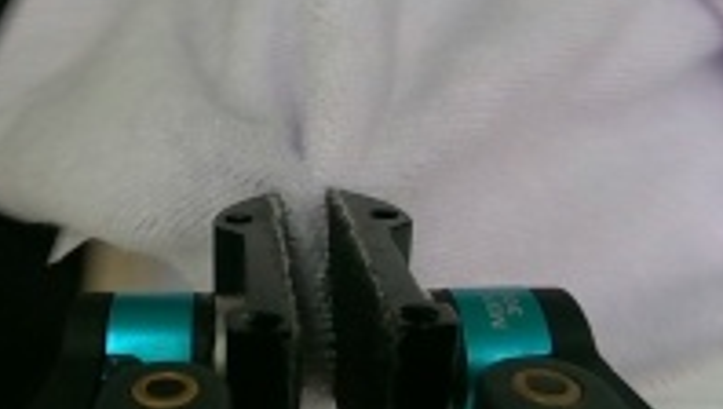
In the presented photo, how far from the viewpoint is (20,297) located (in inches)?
11.57

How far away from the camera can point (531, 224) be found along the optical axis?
0.17 metres

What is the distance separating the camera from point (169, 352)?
0.08 metres

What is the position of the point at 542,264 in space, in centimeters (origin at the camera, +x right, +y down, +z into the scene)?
(3.7, 1.3, 17.6)

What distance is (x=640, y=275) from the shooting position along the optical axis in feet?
0.59

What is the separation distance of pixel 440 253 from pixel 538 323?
80mm

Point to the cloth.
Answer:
[469,31]

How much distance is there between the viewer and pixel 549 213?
0.18 meters

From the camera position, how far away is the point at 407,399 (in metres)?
0.08

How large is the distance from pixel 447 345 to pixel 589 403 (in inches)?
0.58

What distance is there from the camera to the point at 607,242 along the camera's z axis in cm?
17.8

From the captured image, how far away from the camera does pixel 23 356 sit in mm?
284

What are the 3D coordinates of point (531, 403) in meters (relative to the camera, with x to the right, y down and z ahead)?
(0.014, 0.017, 0.072)

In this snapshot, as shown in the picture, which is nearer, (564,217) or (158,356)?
(158,356)

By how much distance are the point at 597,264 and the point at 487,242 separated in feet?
0.08

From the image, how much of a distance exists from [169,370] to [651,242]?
13.3 cm
